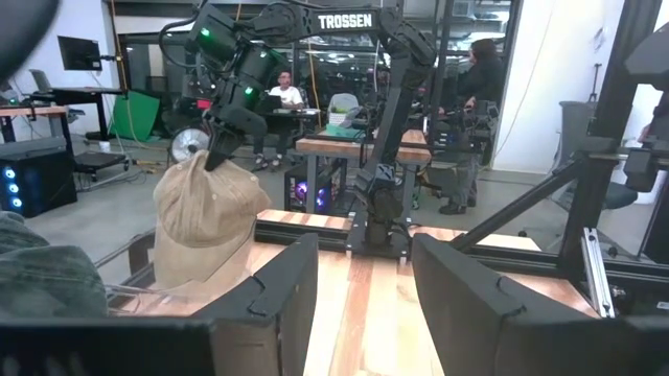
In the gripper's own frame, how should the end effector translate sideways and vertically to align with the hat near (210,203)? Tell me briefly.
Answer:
You'd move 18.6 cm to the left and 12.0 cm down.
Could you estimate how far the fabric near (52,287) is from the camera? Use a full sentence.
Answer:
The estimated depth of the fabric near (52,287) from the camera is 26.0 cm.
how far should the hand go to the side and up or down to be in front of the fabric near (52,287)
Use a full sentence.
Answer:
For a straight-on approach to the fabric near (52,287), shift the end effector 23.1 cm to the left and 10.4 cm down.
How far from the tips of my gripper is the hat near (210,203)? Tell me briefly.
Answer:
The hat near (210,203) lies roughly 40.4 cm from the fingertips.
